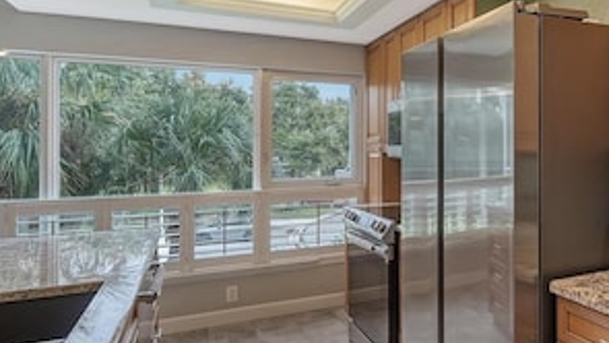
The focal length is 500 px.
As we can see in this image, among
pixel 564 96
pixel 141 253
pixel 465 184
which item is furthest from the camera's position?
pixel 141 253

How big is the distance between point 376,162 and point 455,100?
2249 mm

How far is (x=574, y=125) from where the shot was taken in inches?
58.7

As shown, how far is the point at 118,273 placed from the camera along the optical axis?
1.98 metres

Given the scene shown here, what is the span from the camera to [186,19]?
3.79 meters

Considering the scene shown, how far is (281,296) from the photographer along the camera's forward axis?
4.30 meters

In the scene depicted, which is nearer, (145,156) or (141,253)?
(141,253)

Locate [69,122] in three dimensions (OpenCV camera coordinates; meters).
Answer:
(-1.53, -0.36, 4.09)

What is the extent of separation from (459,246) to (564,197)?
488mm

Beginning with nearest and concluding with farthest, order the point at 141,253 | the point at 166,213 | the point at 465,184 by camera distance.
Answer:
the point at 465,184, the point at 141,253, the point at 166,213

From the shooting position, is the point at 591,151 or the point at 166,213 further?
the point at 166,213

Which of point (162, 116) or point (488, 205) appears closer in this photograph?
point (488, 205)

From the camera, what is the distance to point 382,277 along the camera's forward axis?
2862mm

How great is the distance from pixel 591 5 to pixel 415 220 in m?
1.27

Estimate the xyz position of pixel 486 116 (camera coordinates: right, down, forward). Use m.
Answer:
(0.64, -0.19, 1.66)

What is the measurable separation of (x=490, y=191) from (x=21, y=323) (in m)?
1.56

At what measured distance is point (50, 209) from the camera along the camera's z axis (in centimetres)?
399

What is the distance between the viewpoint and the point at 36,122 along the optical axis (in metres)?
4.03

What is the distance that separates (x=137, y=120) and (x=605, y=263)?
3.47 meters

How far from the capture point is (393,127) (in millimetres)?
3338

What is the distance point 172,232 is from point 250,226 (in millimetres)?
546

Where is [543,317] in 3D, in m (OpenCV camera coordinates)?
(0.78, 0.48, 1.52)

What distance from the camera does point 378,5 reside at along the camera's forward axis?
120 inches
